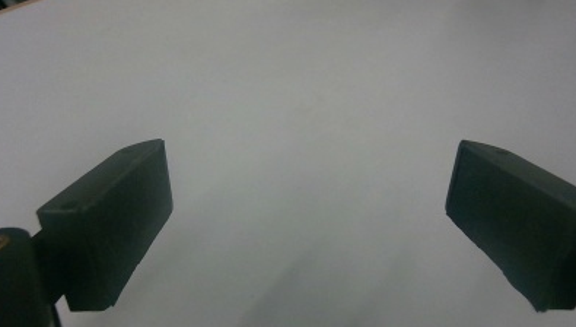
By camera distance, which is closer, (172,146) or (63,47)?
(172,146)

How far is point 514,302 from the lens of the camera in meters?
0.122

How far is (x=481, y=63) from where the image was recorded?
8.76 inches

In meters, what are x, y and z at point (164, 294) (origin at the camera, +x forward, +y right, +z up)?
(0.131, -0.051, -0.054)

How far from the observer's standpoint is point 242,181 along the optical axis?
0.544 feet

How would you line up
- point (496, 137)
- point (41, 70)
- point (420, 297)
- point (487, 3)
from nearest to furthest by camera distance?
point (420, 297) < point (496, 137) < point (41, 70) < point (487, 3)

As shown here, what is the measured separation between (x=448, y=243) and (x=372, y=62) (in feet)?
0.462

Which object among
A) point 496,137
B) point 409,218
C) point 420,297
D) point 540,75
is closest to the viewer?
point 420,297

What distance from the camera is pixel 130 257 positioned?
7.9 centimetres

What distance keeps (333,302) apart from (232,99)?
13.9cm

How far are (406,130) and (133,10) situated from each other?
0.901 ft

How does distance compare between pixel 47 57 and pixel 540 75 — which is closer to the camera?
pixel 540 75

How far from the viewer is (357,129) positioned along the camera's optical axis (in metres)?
0.187

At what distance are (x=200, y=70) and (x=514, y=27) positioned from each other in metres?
0.249

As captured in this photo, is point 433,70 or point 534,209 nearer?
point 534,209

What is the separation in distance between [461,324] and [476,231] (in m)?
0.058

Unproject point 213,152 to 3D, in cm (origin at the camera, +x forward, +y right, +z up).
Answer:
(18.0, -4.2, 0.6)

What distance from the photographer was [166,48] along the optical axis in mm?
252

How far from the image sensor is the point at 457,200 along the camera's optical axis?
0.088 metres

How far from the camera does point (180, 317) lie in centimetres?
12.4

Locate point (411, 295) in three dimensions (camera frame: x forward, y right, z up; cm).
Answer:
(12.6, 4.9, -5.3)

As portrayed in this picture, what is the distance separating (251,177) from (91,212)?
0.343ft

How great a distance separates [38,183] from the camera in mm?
172
